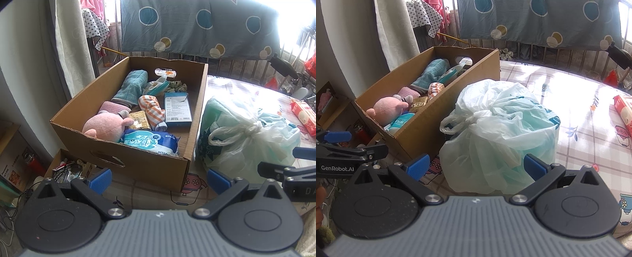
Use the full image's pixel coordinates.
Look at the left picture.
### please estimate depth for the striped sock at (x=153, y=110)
0.365 metres or so.

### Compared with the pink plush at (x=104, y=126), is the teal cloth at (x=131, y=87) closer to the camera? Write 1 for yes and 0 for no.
0

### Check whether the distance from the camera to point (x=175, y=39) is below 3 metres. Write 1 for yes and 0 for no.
1

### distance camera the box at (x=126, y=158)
Somewhere near 0.224 metres.

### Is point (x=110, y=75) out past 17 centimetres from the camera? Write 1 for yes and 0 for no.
1

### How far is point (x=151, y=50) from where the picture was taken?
Point (x=151, y=50) sits about 1.447 metres away.

